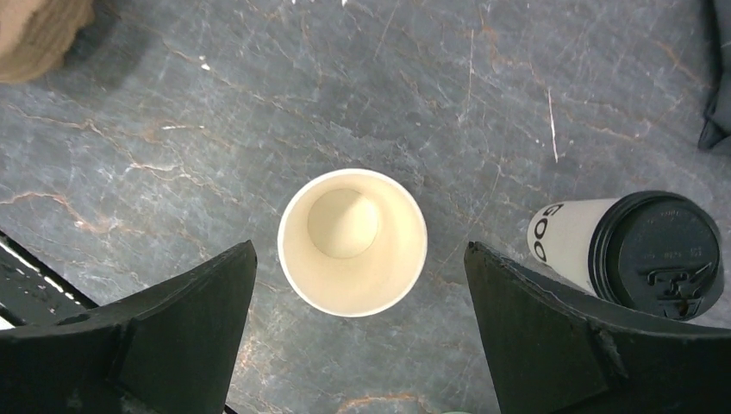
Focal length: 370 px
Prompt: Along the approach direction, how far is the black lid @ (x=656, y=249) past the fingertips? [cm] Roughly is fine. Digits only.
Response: 5

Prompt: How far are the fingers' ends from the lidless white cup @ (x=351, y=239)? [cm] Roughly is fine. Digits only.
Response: 18

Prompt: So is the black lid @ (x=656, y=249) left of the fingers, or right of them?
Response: right

